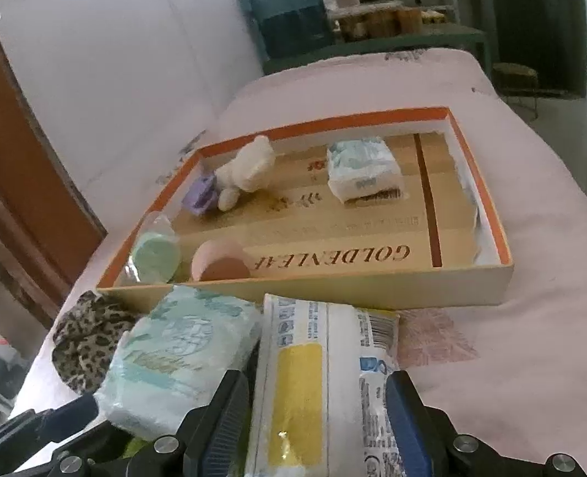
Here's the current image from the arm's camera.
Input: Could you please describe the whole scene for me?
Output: A shallow box with an orange rim sits on a pale covered table, holding a few small items such as a white plush toy and a small wrapped packet. In front of it are soft patterned packets and a bunched animal-print fabric, with dark gripper parts along the bottom edge. Shelving is visible in the background.
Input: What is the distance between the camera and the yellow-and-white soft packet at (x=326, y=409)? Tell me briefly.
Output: Along the camera's viewing axis, the yellow-and-white soft packet at (x=326, y=409) is 12.4 cm out.
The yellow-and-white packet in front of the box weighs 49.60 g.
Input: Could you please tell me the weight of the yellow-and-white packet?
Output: The yellow-and-white packet weighs 49.60 g.
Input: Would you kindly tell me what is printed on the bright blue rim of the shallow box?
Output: The rim is orange, not blue.
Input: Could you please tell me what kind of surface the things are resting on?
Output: A table with a pale pinkish cover
